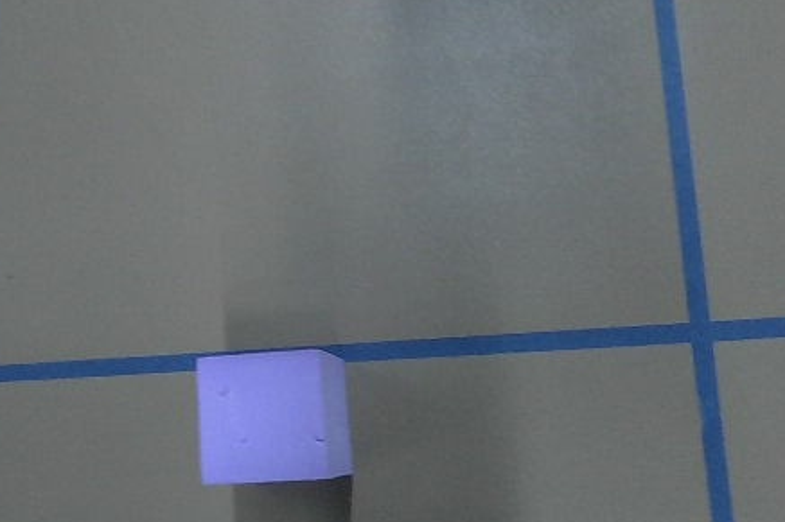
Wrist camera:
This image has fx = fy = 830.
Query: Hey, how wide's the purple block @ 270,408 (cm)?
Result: approx. 7.5 centimeters
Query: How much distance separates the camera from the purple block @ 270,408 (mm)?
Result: approx. 390 millimeters
